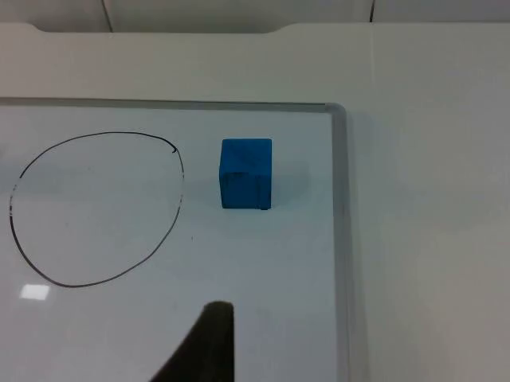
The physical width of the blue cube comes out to 4.9 cm.
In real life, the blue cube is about 6.9 cm long.
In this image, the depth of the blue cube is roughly 44.7 cm.
